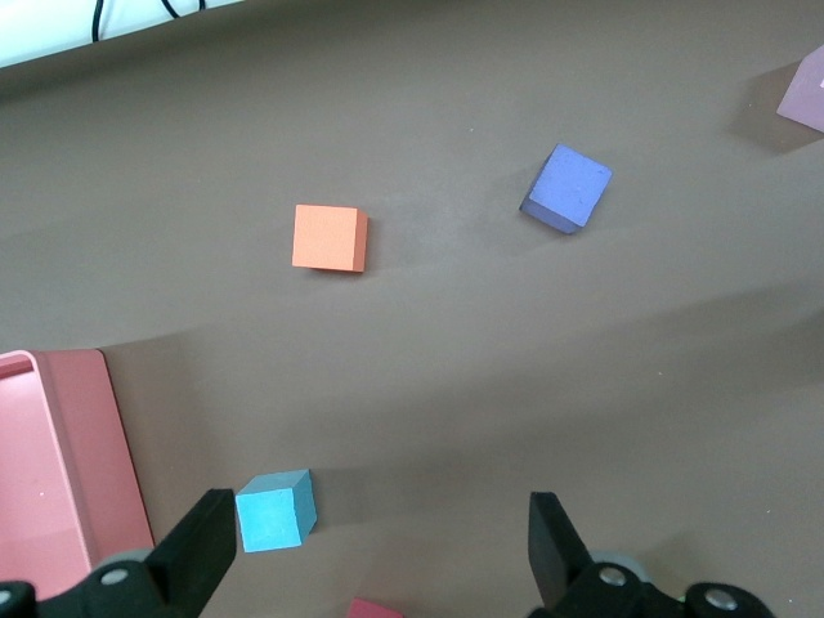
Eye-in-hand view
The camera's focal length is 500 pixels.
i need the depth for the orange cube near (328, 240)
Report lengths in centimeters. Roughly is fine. 48cm or so.
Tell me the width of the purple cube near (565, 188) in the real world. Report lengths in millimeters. That'd be about 62mm.
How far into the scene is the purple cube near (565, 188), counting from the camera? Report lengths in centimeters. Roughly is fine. 46cm, roughly.
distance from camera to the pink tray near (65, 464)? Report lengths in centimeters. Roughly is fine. It's about 46cm away.
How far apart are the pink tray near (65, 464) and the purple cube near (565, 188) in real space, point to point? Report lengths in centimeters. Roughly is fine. Looks like 54cm.
